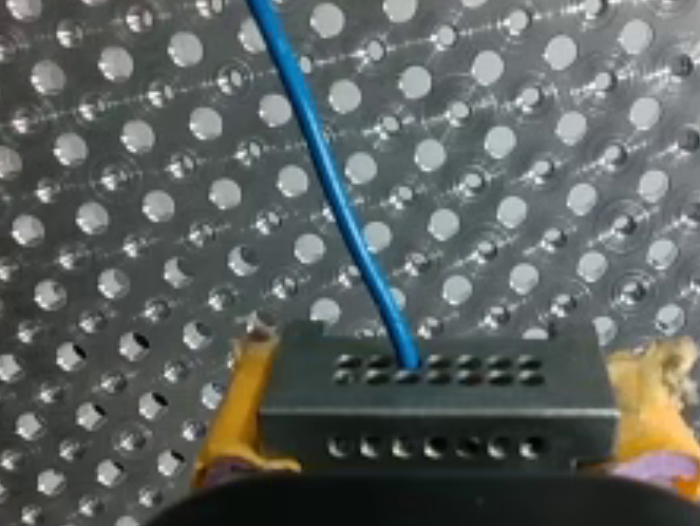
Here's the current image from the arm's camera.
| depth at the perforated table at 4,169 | 11.3 inches. |
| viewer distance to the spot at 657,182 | 10.3 inches. |
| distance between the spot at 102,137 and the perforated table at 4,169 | 1.3 inches. |
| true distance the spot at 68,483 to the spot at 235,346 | 2.9 inches. |
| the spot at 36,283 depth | 11.6 inches. |
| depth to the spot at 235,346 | 11.5 inches. |
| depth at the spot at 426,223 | 10.8 inches. |
